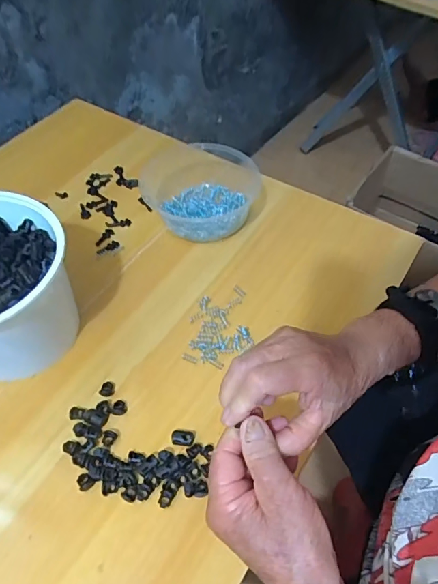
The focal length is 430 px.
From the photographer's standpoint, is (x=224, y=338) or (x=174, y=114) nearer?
(x=224, y=338)

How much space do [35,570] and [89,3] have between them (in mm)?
844

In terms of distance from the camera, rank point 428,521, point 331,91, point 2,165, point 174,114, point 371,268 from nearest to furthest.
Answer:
point 428,521, point 371,268, point 2,165, point 174,114, point 331,91

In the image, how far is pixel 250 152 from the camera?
58.86 inches

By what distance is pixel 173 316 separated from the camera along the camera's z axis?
50.4 cm

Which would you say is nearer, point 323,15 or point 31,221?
point 31,221

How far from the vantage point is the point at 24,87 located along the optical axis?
80.5 centimetres

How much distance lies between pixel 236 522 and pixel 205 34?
3.686 feet

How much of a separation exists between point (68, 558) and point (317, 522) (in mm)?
224

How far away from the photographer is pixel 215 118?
1.239 meters

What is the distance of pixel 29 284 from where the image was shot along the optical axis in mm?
431

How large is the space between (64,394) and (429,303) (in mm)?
354

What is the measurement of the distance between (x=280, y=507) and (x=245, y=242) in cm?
36.9

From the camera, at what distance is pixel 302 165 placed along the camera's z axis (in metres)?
1.551

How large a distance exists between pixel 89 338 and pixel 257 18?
103.1 cm

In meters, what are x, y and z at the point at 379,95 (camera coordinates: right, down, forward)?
(0.508, -0.603, 1.383)

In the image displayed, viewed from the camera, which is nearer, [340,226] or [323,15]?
[340,226]

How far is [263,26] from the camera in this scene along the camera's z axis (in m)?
1.204

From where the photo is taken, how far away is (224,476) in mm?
273

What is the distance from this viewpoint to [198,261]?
0.547 meters

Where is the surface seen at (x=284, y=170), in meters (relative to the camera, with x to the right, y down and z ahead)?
(0.238, -0.414, 1.553)

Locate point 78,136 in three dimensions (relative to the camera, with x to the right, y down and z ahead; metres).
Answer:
(-0.208, -0.229, 0.728)

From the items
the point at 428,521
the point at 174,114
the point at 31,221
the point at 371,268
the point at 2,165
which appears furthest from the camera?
the point at 174,114
